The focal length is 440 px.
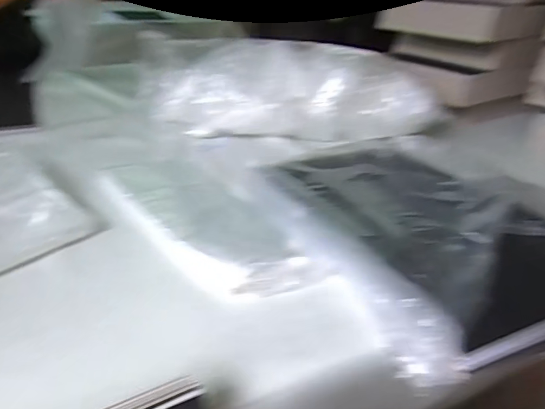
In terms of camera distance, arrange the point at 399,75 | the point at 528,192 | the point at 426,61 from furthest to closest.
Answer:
the point at 426,61, the point at 399,75, the point at 528,192

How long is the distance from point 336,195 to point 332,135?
0.273m

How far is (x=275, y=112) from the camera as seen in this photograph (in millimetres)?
789

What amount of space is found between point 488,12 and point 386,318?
0.680 metres

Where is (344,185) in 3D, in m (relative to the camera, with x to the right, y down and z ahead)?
(0.093, -0.025, 0.580)

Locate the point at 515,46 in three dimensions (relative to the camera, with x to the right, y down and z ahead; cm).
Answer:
(43.4, -28.4, 81.5)

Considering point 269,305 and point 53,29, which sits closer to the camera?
point 269,305

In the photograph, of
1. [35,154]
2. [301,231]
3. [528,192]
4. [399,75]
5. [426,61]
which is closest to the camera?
[301,231]

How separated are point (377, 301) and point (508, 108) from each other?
714 millimetres

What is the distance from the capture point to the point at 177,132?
804mm

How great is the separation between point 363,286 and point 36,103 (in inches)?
35.64

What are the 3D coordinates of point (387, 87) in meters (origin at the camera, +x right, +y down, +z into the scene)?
(0.192, -0.196, 0.745)

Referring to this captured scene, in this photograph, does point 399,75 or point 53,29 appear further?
point 53,29

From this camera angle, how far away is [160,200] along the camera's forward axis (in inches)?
21.89

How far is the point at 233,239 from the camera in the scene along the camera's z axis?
484 mm

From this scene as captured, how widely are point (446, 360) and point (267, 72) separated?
0.572 meters

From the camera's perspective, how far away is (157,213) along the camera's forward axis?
0.530 meters

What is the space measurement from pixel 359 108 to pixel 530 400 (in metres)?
0.793

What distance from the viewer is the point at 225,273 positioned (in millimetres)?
440

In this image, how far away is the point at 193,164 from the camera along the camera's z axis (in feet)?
2.187

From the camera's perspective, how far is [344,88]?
75.9cm

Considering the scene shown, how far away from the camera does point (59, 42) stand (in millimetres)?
1043

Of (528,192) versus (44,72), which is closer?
(528,192)
